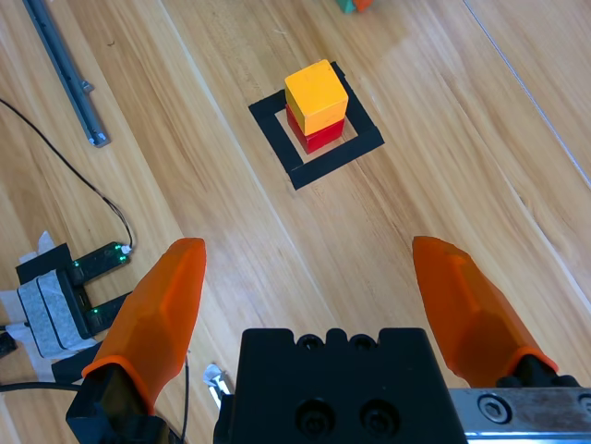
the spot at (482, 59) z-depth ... 372 millimetres
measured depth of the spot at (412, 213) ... 355 millimetres
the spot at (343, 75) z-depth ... 375 millimetres
